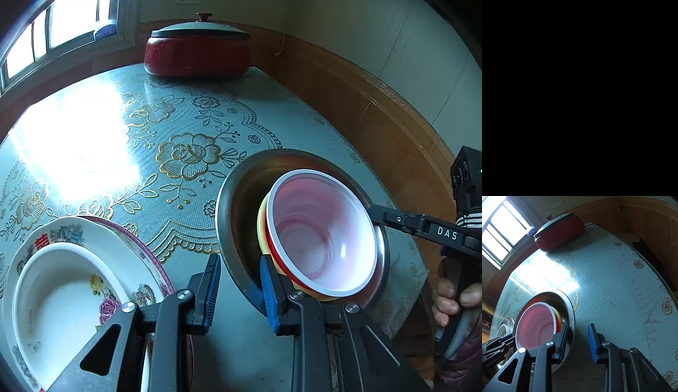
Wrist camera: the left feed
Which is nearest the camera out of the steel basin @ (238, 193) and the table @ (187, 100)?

The steel basin

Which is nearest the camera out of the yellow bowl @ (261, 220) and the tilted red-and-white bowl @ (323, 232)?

The yellow bowl

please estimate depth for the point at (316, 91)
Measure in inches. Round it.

38 inches

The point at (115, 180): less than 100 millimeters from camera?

No

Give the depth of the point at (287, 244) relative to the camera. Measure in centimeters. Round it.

17 centimeters

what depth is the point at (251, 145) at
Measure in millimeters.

266 millimeters

